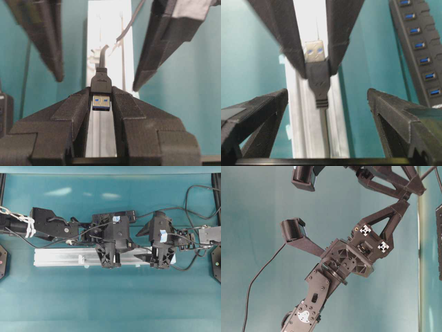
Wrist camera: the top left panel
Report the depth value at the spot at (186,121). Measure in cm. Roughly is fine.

The camera is 28 centimetres from the spot at (186,121).

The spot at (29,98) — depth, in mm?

Estimated at 301 millimetres.

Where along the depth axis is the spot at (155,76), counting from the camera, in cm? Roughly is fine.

About 30 centimetres.

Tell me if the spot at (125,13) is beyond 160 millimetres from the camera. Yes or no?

yes

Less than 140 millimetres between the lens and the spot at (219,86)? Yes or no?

no

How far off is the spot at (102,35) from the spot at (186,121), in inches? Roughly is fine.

Best guess: 6 inches.

